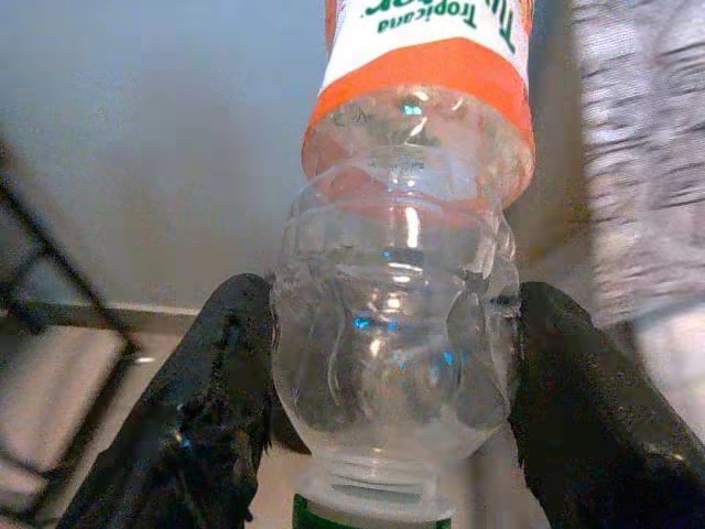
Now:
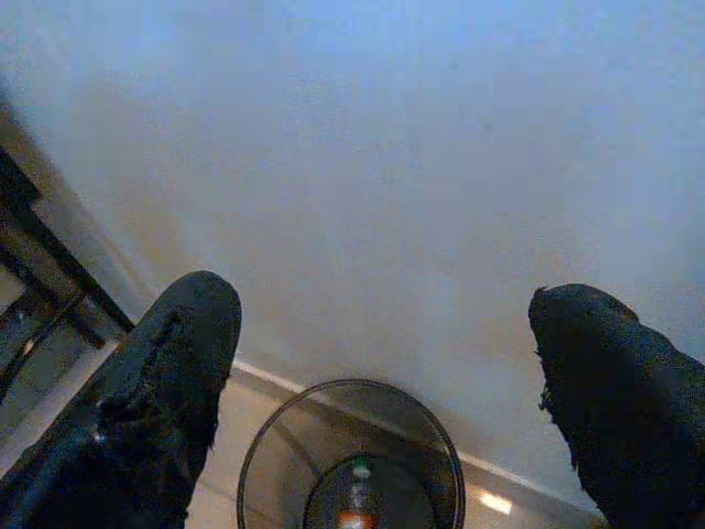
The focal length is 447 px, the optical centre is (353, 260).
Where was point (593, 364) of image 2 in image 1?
on the gripper
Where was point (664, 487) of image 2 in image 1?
on the gripper
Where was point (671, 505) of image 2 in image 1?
on the gripper
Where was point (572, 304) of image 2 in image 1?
on the gripper
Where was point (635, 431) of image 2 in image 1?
on the gripper
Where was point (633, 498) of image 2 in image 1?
on the gripper
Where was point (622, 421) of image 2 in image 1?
on the gripper
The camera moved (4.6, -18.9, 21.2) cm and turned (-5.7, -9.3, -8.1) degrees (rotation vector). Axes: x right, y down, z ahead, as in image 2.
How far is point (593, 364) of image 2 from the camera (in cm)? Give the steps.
Same point in image 1: it moves with the camera, so can't triangulate
Estimated depth ≈ 8.0 cm
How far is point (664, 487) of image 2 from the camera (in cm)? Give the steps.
Same point in image 1: it moves with the camera, so can't triangulate
Estimated depth ≈ 6.5 cm
